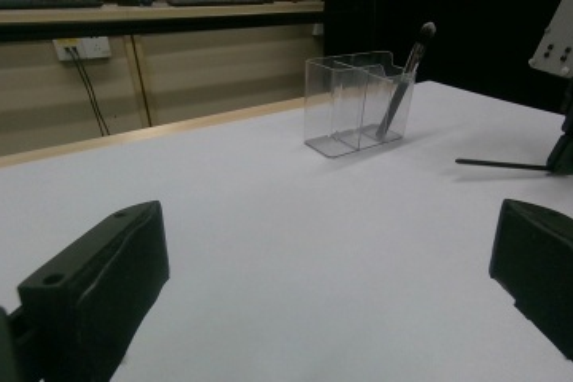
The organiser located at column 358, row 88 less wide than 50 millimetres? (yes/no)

no

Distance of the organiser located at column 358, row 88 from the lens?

370 millimetres

